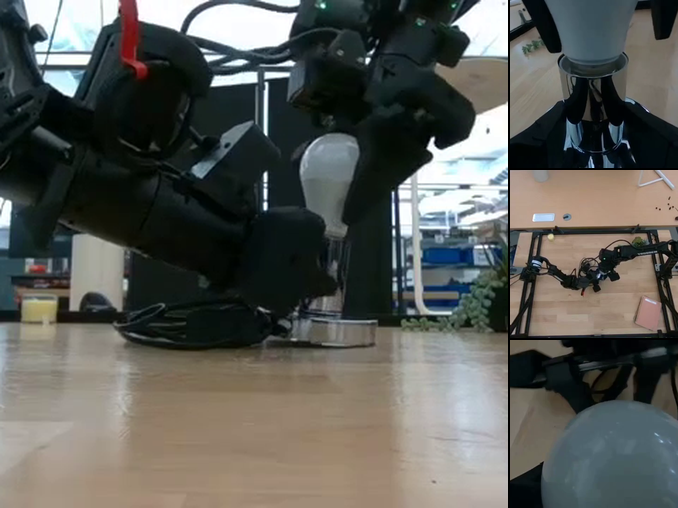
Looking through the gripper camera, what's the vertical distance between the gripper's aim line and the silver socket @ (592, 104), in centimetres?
1.7 cm up.
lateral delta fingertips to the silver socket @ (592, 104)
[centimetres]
0.4 cm to the left.
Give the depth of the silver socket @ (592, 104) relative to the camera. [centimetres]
About 8.1 cm.
